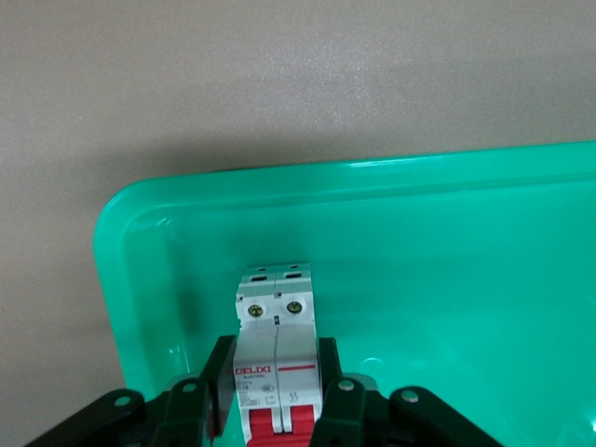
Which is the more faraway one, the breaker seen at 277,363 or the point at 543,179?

Of the breaker seen at 277,363 and the point at 543,179, the one farther from the camera is the point at 543,179.

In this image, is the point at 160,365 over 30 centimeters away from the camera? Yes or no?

No

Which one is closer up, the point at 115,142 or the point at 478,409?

Between the point at 115,142 and the point at 478,409, the one that comes first in depth is the point at 115,142.

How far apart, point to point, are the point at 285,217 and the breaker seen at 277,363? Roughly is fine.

Measured point to point, the point at 285,217 and the breaker seen at 277,363 are 8 centimeters apart.

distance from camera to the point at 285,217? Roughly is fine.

The point at 285,217 appears at a camera distance of 20 centimeters.

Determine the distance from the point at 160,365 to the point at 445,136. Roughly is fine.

The distance of the point at 160,365 from the point at 445,136 is about 20 centimeters.

